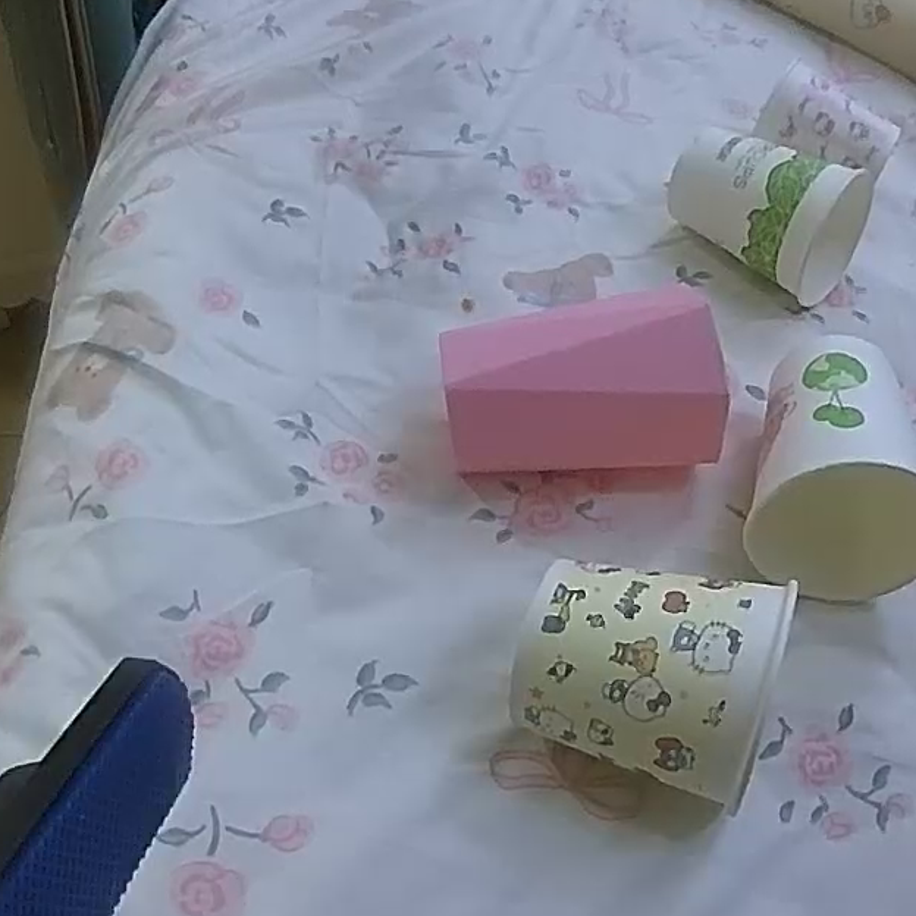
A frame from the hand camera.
Operator: Where in the image can you see a green-banded cup? If something is missing from the image, reply "can't see it".
Robot: [762, 203]
Operator: Find a cartoon-print cup and give the pixel. If something is missing from the image, reply "can't see it".
Robot: [653, 681]
Operator: Does the pink faceted cup fit in 6in of space side to side? Reply YES or NO. If something is missing from the image, reply "can't see it".
Robot: YES.
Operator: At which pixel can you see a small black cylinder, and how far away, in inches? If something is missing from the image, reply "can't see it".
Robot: can't see it
Operator: Give the pixel coordinates of a green motif. If something is missing from the image, reply "can't see it".
Robot: [834, 373]
